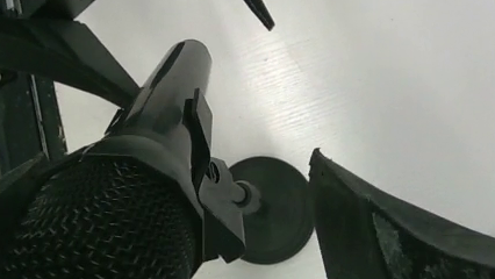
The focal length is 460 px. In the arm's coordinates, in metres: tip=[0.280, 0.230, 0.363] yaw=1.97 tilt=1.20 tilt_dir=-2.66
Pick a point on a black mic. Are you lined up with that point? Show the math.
Black mic: at (126, 221)
Spot straight below the gripper: (178, 168)
Offset right in the picture ≈ -0.001 m
Offset up in the picture ≈ -0.019 m
Picture right, in the arm's axes = (cos(yaw), sin(yaw)) = (cos(1.97), sin(1.97)) = (-0.389, 0.921)
Picture up, in the arm's axes = (-sin(yaw), cos(yaw)) = (-0.921, -0.389)
Move = offset right * picture right + offset up * picture up = -0.001 * (-0.389, 0.921) + (-0.019) * (-0.921, -0.389) = (0.018, 0.006) m
Target = tip + move = (0.280, 0.230) + (0.018, 0.006) = (0.298, 0.236) m
Length of the move = sqrt(0.018^2 + 0.006^2) = 0.019 m
Lined up (within 0.02 m)? 0.019 < 0.02, so yes
